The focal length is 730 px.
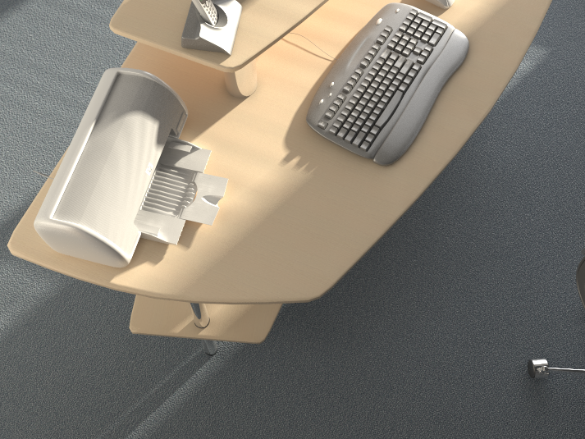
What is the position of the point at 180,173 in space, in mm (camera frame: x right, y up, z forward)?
(-265, 109, 1728)

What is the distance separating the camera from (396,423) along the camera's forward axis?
7.20 ft

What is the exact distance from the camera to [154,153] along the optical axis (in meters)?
1.65

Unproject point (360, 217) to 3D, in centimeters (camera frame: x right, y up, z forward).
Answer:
(16, 0, 169)

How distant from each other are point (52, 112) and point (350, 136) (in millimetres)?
1412

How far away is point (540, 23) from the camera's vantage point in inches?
76.8

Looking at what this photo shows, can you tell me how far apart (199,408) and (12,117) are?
131cm

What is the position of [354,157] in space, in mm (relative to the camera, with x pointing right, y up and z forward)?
(150, 149, 1759)

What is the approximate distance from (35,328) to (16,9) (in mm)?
1367

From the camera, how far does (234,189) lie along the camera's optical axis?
5.64 feet

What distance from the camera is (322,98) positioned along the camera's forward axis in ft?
5.94

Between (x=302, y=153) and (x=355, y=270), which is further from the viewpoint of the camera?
(x=355, y=270)

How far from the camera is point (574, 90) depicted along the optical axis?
2.75 meters

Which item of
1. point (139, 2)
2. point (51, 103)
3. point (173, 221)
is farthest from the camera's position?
point (51, 103)

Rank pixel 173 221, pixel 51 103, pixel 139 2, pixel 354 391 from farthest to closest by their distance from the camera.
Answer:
pixel 51 103 > pixel 354 391 > pixel 139 2 > pixel 173 221

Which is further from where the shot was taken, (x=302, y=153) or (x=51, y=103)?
(x=51, y=103)

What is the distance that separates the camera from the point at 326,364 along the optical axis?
7.46 feet

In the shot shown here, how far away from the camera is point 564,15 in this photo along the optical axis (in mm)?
2919

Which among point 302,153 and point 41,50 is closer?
point 302,153

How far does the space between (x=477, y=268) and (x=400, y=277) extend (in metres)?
0.26

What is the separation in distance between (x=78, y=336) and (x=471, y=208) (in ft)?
4.54

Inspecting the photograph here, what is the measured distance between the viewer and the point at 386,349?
2298 mm

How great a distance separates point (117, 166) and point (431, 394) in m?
1.23
